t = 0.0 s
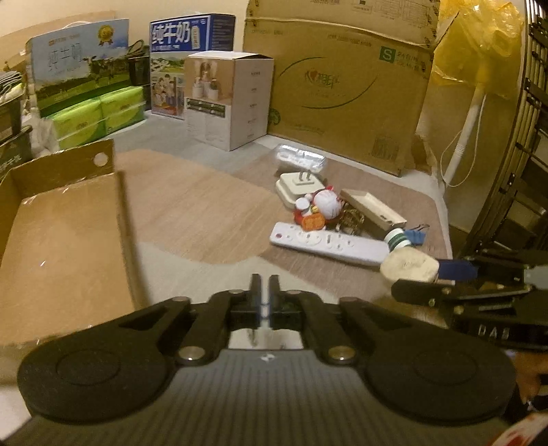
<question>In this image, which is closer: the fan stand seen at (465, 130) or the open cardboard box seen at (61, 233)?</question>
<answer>The open cardboard box is closer to the camera.</answer>
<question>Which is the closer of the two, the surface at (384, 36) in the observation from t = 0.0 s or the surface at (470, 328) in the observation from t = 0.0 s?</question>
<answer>The surface at (470, 328) in the observation from t = 0.0 s is the nearer one.</answer>
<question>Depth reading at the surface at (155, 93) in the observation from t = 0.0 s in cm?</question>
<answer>Looks like 59.3 cm.</answer>
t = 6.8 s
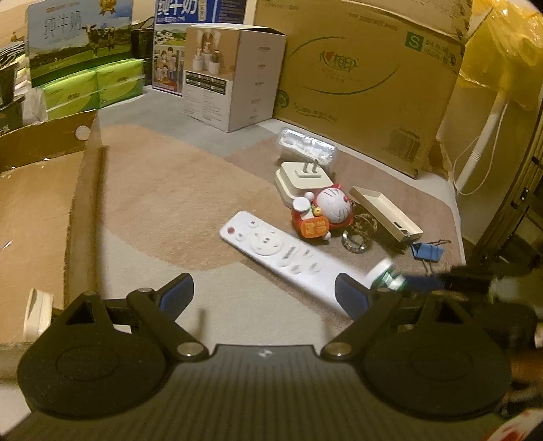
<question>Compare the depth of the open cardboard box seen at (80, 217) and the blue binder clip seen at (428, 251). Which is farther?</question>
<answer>The blue binder clip, it's more distant.</answer>
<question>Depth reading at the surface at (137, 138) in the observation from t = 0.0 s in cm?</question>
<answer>49.9 cm or so.</answer>
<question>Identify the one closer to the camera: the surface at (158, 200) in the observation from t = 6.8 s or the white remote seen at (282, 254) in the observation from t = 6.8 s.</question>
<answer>That would be the white remote seen at (282, 254) in the observation from t = 6.8 s.</answer>
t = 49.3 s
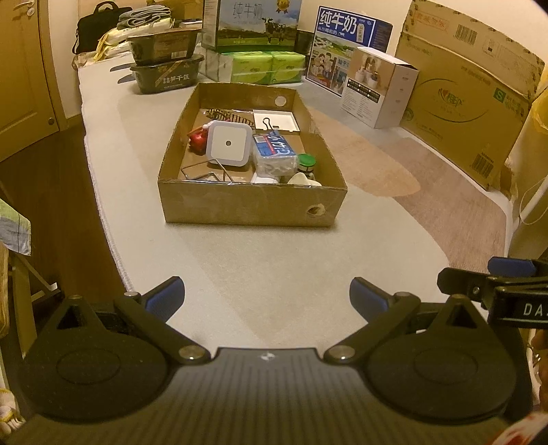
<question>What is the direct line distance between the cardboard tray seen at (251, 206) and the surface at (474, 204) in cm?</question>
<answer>Straight line: 48.9 cm.</answer>
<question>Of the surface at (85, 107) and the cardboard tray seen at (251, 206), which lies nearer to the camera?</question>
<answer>It's the cardboard tray seen at (251, 206).</answer>
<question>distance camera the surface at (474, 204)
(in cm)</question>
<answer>Around 42.1 cm.</answer>
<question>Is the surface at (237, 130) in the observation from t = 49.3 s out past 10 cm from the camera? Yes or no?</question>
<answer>yes</answer>
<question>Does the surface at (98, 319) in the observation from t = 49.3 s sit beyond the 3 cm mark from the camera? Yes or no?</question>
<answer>yes</answer>
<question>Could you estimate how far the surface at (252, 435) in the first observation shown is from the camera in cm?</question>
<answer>Depth: 3.4 cm.</answer>
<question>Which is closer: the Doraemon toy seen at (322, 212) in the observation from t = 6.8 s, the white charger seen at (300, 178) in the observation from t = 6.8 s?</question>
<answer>I'd say the Doraemon toy.</answer>
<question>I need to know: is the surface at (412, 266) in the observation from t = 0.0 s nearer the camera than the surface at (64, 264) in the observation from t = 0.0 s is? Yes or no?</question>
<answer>yes</answer>
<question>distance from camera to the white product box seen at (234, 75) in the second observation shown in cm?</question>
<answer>I'd estimate 34.6 cm.</answer>
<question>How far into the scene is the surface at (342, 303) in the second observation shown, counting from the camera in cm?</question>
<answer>Roughly 12.2 cm.</answer>
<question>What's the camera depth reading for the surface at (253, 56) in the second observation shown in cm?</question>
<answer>Depth: 35.1 cm.</answer>
